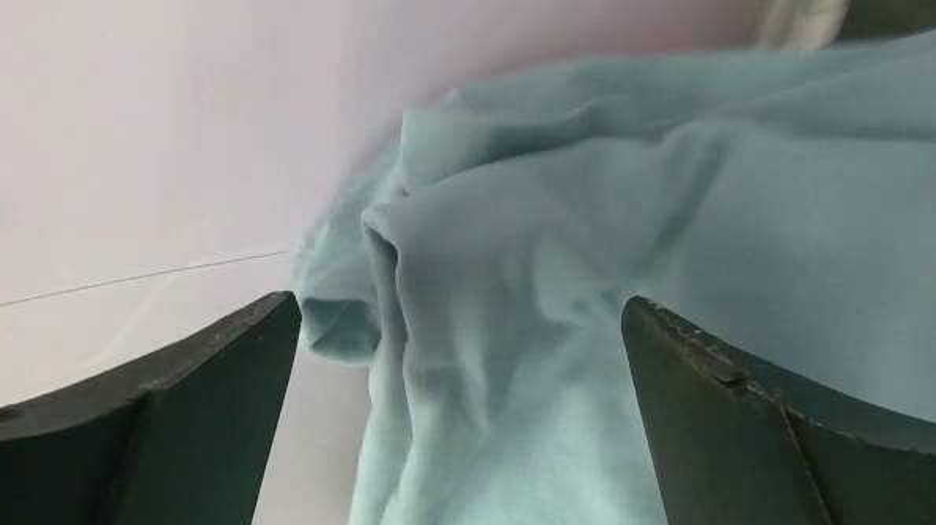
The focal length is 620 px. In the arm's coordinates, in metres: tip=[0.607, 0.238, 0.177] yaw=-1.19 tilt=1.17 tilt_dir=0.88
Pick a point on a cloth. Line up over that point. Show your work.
Cloth: at (777, 195)
Going straight down, the gripper lands at: (551, 308)
Gap right in the picture ≈ 0.048 m
Gap up in the picture ≈ 0.030 m
Picture right, in the arm's axes = (cos(yaw), sin(yaw)) = (cos(-1.19), sin(-1.19)) = (0.372, -0.928)
Picture up, in the arm's axes = (-sin(yaw), cos(yaw)) = (0.928, 0.372)
Move = gap right × picture right + gap up × picture up = 0.048 × (0.372, -0.928) + 0.030 × (0.928, 0.372) = (0.046, -0.033) m
Target = tip + move = (0.607, 0.238) + (0.046, -0.033) = (0.653, 0.205) m
Length of the move = √(0.046² + (-0.033)²) = 0.057 m
Lined up already (within 0.02 m)? 0.057 ≥ 0.02, so no
